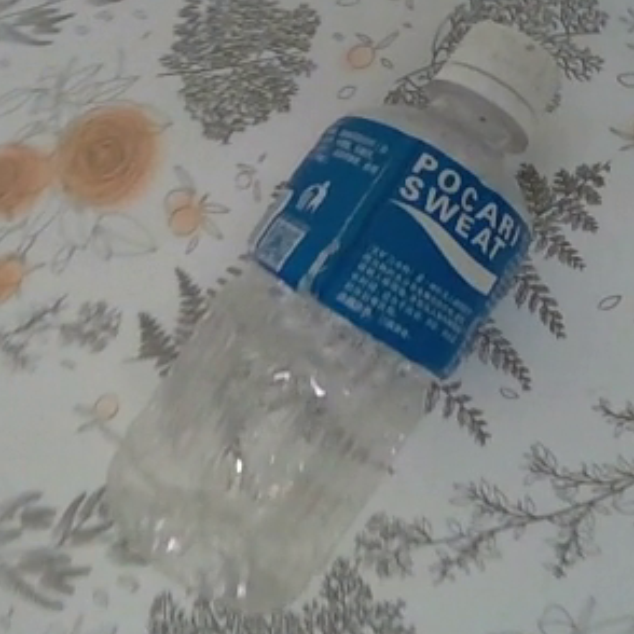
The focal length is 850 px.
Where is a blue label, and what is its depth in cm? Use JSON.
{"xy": [387, 229], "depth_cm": 20.0}
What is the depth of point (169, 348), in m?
0.277
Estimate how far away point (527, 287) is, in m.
0.250
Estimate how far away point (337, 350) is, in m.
0.203
